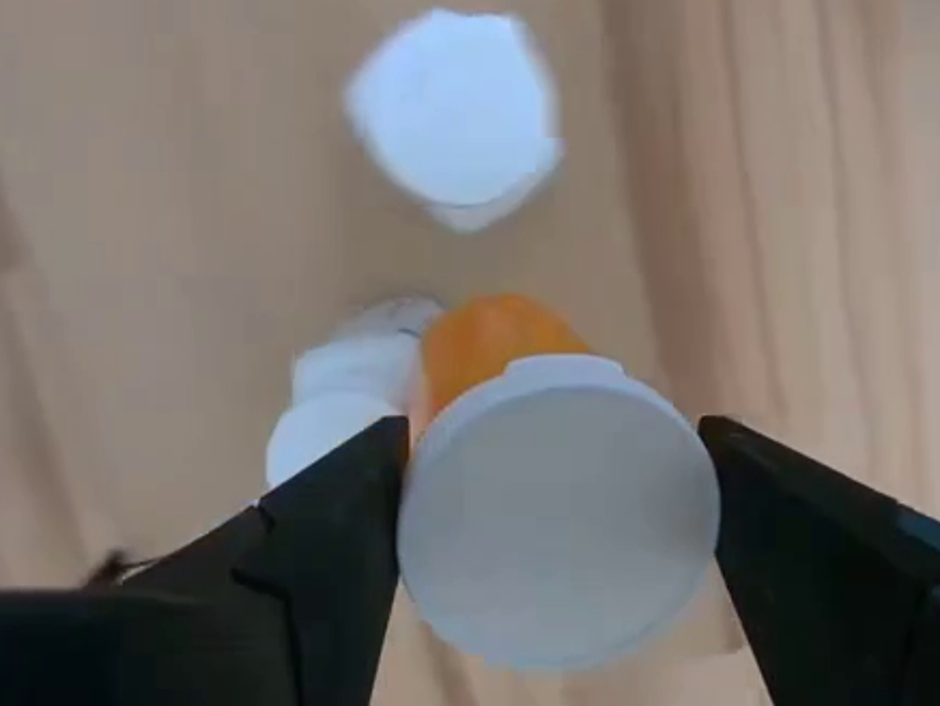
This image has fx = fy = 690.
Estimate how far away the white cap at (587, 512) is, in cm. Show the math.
Real size ≈ 4.2 cm
Endpoints: (401, 512), (719, 512)
Size in the image = 719 - 401 = 318 px
Depth = focal length · real size / size in the image = 690 · 4.2 / 318 = 9.1 cm
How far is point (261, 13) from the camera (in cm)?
21.5
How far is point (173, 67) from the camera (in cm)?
21.5
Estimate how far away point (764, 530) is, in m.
0.08
